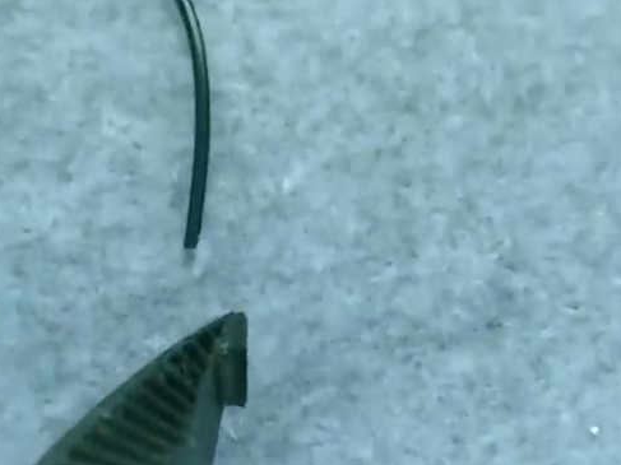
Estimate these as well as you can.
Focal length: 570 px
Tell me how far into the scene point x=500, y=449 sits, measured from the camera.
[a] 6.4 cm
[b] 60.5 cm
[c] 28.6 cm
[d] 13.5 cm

[d] 13.5 cm

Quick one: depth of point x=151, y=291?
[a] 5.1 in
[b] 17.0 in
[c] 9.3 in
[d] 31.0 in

[a] 5.1 in

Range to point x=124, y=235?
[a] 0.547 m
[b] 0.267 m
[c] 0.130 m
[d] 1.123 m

[c] 0.130 m

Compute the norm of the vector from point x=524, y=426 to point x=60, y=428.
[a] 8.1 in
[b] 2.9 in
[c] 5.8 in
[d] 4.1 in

[d] 4.1 in

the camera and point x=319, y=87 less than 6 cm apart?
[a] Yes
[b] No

[b] No

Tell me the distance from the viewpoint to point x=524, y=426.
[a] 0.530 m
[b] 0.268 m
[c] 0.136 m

[c] 0.136 m

